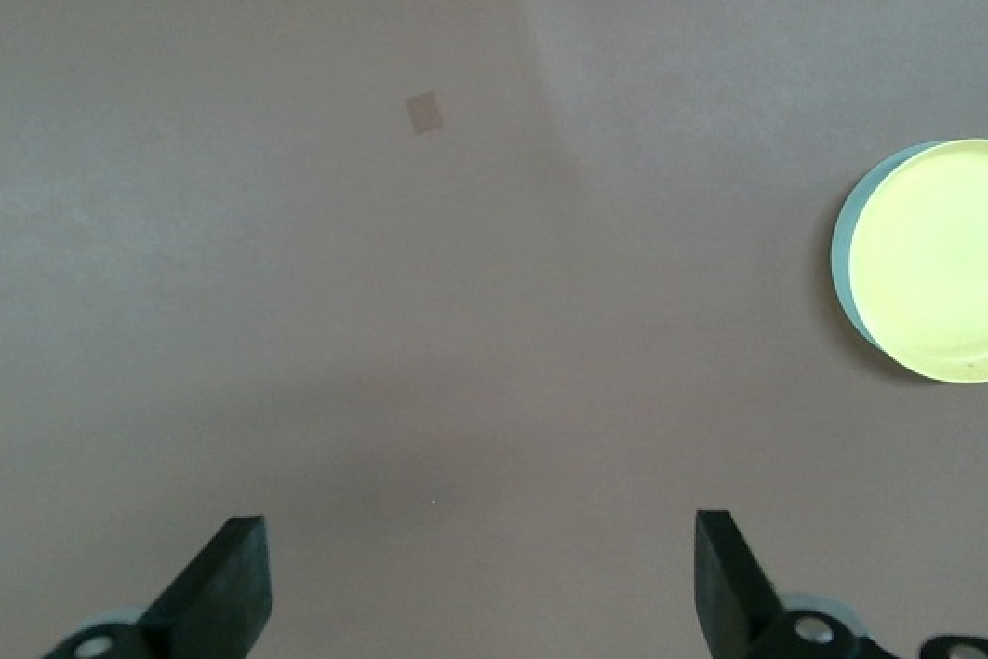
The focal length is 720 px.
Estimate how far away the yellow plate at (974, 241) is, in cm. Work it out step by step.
Real size ≈ 18.9 cm
Edge pixels: (973, 140), (973, 382)
Size in the image = 382 - 140 = 242 px
Distance = focal length × real size / size in the image = 720 × 18.9 / 242 = 56.2 cm
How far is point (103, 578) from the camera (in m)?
0.607
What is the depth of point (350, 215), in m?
0.582
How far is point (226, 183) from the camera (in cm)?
58.2
